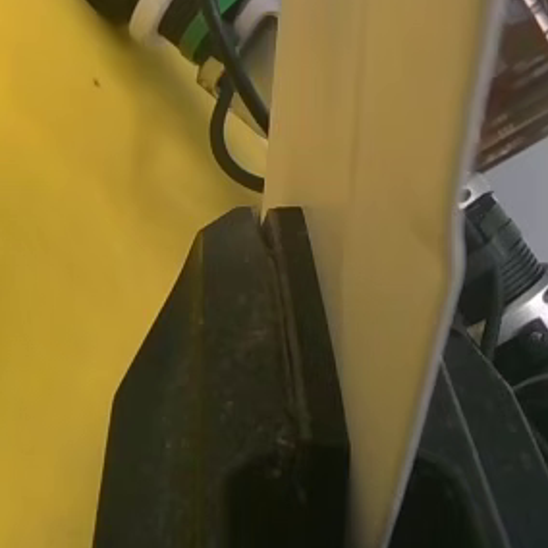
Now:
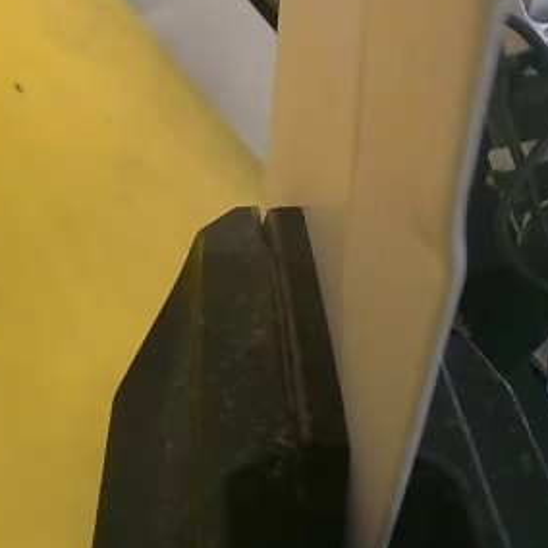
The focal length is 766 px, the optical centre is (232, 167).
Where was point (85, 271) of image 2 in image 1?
[132, 259]
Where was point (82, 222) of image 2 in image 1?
[135, 216]
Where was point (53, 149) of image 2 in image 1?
[118, 145]
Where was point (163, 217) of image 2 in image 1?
hidden
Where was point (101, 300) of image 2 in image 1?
[143, 289]
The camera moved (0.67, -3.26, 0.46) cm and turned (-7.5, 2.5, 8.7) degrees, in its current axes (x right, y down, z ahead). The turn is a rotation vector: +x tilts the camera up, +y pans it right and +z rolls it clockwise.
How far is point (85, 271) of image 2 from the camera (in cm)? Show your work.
Same point in image 1: (132, 259)
Lens distortion: small
Corrected for the turn = (132, 259) rotated by (7.5, -2.5, -8.7) degrees = (106, 175)
Parallax in y = 175 − 271 = -96 px
Pixels from centre = 175 − 167 = 8 px
Depth = (focal length × move down − pixels from centre × move ahead) / parallax = (766 × (-3.26) − 8 × 0.46) / (-96) = (-2497.16 − 3.68) / (-96) = -2500.84 / (-96) = 26.1 cm
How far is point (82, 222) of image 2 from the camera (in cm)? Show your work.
Same point in image 1: (135, 216)
Lens distortion: small
Corrected for the turn = (135, 216) rotated by (7.5, -2.5, -8.7) degrees = (102, 133)
Parallax in y = 133 − 222 = -89 px
Pixels from centre = 133 − 167 = -34 px
Depth = (focal length × move down − pixels from centre × move ahead) / parallax = (766 × (-3.26) − (-34) × 0.46) / (-89) = (-2497.16 − (-15.64)) / (-89) = -2481.52 / (-89) = 27.9 cm
